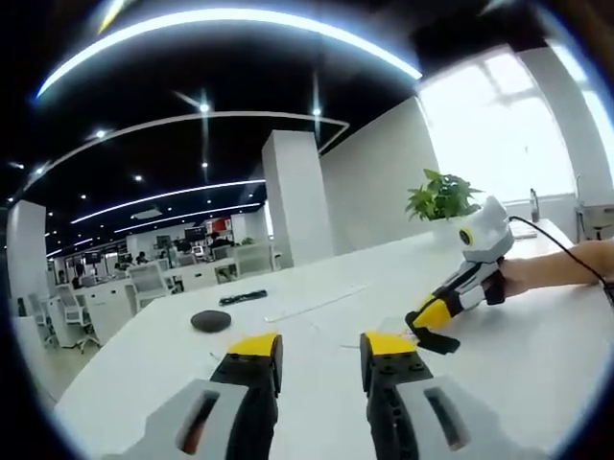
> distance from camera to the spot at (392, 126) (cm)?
Depth: 243.4 cm.
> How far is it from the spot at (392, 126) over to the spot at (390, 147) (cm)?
Estimated: 31.6 cm.
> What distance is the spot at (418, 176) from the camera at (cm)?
I'd say 230.1 cm.
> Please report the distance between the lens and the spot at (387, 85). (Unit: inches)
It's about 81.7 in away.
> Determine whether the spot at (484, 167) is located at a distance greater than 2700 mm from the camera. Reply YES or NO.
NO
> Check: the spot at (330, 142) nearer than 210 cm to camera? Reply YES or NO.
NO
